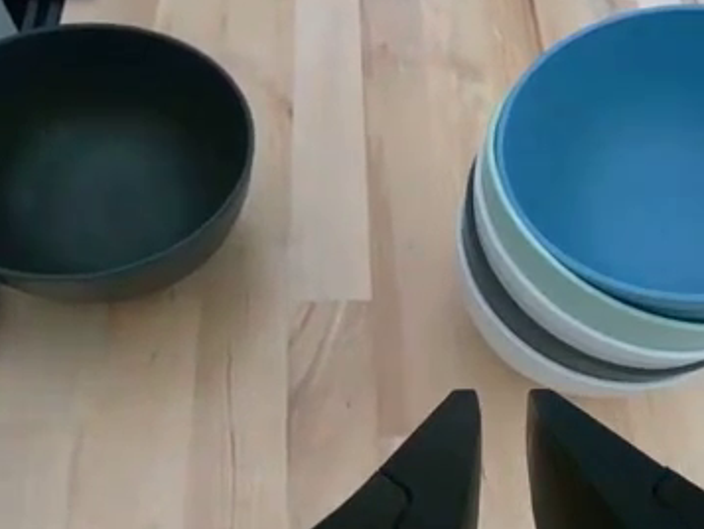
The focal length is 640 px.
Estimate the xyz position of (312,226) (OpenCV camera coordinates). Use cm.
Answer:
(-2.1, -2.2, 38.3)

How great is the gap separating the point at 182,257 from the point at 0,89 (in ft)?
0.43

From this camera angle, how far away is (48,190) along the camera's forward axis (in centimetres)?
36.0

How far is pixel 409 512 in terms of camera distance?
2.48 inches

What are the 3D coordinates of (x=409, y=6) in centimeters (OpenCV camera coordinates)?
(4.5, -19.2, 48.8)

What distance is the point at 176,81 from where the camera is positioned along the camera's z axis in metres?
0.36

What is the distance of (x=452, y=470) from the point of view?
2.86 inches

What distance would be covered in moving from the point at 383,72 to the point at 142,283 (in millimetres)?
234

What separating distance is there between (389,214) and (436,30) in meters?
0.17

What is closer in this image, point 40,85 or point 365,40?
point 40,85

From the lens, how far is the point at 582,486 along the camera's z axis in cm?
7.1

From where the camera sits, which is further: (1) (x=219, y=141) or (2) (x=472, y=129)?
(2) (x=472, y=129)

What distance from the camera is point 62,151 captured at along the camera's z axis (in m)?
0.37

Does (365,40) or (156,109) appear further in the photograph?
(365,40)

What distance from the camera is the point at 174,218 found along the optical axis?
14.29 inches

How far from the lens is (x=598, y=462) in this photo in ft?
0.24

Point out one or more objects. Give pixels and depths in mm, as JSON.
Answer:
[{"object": "blue bowl", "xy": [693, 141], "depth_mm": 273}, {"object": "lone black bowl", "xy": [73, 152], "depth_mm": 370}, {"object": "mint bowl", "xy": [614, 310], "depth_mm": 220}, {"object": "white bowl", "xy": [505, 340], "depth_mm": 278}]

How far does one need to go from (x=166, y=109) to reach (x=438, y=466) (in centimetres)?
33.2
